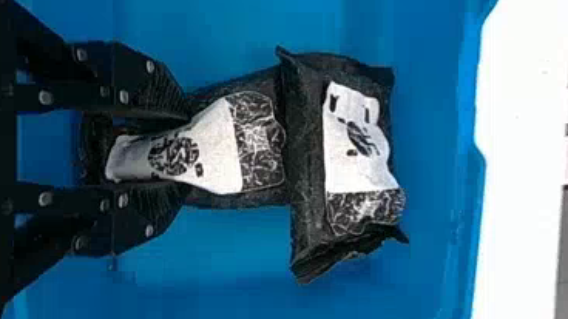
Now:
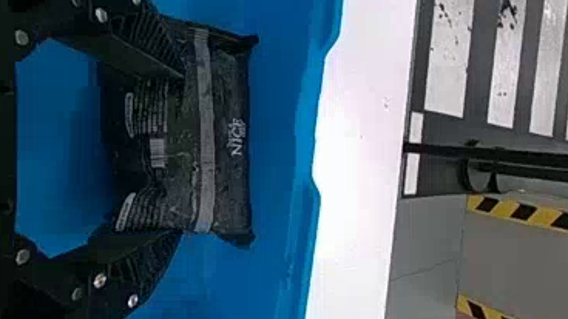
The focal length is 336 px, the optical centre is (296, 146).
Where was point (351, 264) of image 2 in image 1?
[510, 243]
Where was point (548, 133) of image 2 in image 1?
out of view
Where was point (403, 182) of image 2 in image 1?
hidden
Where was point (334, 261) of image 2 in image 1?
[491, 238]
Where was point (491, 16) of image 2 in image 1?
out of view
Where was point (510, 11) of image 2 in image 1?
out of view
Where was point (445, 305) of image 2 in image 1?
out of view
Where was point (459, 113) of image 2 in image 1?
out of view
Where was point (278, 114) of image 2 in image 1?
[436, 86]
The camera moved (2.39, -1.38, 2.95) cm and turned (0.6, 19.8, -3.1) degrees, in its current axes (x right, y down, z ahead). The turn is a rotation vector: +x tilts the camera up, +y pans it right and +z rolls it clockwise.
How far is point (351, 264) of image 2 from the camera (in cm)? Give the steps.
Same point in image 1: (510, 243)
Lens distortion: small
With the camera's turn undone = (510, 243) rotated by (-0.6, -19.8, 3.1) degrees = (367, 241)
Disparity in y = 241 - 264 = -23 px
Pixels from centre = 241 - 146 = 95 px
Depth = (focal length * move down - pixels from centre * move ahead) / disparity = (336 * (-1.38) - 95 * 2.95) / (-23) = (-463.68 - 280.25) / (-23) = -743.93 / (-23) = 32.3 cm
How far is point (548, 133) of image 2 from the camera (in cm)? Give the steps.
Same point in image 1: out of view, so can't triangulate
Depth by eye ≈ 281.3 cm
